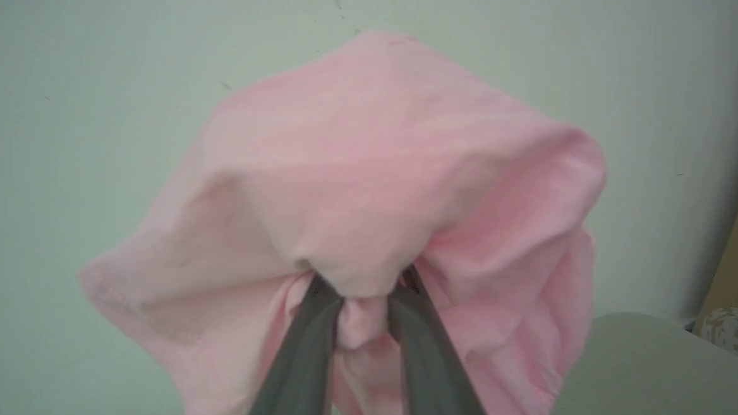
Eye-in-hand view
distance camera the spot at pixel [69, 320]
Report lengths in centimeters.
40.7

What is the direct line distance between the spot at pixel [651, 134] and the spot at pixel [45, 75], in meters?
0.933

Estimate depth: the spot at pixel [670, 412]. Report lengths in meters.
0.388

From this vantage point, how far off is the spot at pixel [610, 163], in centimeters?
55.3

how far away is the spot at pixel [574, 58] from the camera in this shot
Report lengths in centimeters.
48.3

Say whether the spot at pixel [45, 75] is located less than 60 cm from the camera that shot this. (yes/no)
yes

